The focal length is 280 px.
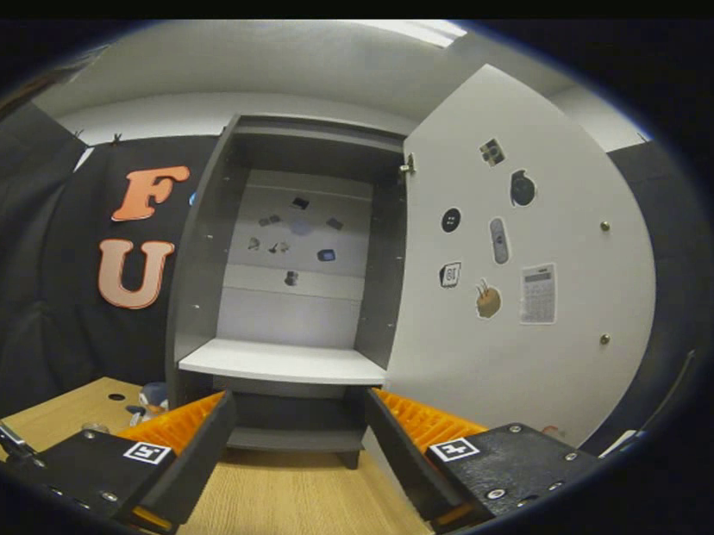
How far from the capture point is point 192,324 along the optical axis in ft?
1.516

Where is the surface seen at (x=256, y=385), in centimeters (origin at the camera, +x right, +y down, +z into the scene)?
(-30.9, 43.1, 75.8)

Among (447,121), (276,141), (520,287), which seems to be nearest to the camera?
(520,287)

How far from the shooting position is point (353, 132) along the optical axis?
60.1 centimetres

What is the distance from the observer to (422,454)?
74 mm

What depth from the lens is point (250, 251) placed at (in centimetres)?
74.6

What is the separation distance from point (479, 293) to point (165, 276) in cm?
96.2

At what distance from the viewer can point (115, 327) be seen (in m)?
0.698

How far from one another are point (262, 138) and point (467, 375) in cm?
66.1

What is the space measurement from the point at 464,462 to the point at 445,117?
0.504 m

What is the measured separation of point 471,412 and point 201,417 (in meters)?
0.271

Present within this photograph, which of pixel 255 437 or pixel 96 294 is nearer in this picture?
pixel 255 437

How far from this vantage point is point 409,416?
0.108m

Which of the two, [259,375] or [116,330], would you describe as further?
[116,330]

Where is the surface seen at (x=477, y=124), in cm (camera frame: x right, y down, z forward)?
(17.9, -22.4, 30.7)

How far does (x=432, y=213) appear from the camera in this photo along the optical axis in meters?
0.432

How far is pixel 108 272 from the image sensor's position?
2.371 ft

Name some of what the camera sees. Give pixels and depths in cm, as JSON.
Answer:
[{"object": "cabinet", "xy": [296, 275], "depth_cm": 77.6}]
